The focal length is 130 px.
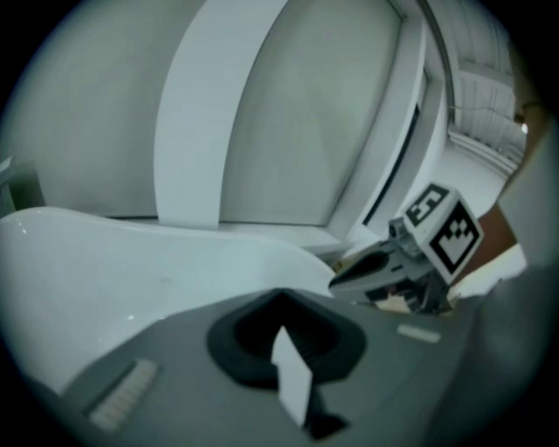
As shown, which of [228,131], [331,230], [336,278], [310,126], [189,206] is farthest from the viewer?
[331,230]

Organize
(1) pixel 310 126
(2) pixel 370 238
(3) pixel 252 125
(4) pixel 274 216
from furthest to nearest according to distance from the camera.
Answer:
(2) pixel 370 238
(4) pixel 274 216
(1) pixel 310 126
(3) pixel 252 125

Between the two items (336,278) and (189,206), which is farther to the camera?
(189,206)

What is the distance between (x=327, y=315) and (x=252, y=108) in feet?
2.00

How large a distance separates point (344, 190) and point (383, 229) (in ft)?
2.94

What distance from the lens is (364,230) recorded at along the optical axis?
4.374ft

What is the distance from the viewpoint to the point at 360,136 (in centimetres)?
64.6

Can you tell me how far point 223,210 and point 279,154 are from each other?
1.226 feet

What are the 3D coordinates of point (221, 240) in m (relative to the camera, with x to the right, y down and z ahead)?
(-0.198, 0.054, 0.411)

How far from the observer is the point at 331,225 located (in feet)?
3.14

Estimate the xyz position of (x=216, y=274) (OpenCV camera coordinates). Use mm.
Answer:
(-248, 193, 454)

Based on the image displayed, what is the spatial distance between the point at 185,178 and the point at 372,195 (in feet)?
3.04

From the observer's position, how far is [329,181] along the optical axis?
2.499ft

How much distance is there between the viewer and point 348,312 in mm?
61

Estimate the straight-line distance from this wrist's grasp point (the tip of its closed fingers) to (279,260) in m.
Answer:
0.41

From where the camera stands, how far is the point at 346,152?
68.1 cm

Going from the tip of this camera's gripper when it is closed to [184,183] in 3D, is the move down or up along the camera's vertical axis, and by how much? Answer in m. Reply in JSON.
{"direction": "up", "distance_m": 0.170}

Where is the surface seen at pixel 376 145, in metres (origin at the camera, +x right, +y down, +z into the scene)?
(0.583, -0.487, 0.636)

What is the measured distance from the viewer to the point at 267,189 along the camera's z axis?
639mm

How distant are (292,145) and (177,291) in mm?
779

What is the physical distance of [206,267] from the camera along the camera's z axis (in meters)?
0.42

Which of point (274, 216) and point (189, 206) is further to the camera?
point (274, 216)

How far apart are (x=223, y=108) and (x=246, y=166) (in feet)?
0.91

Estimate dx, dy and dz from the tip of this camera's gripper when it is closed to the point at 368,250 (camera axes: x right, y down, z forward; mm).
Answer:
(128, -13, 73)

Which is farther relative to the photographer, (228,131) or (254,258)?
(254,258)

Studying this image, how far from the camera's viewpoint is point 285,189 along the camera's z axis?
0.68m

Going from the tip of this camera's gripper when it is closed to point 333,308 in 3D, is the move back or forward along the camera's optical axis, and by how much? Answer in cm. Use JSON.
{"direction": "back", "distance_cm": 4.6}
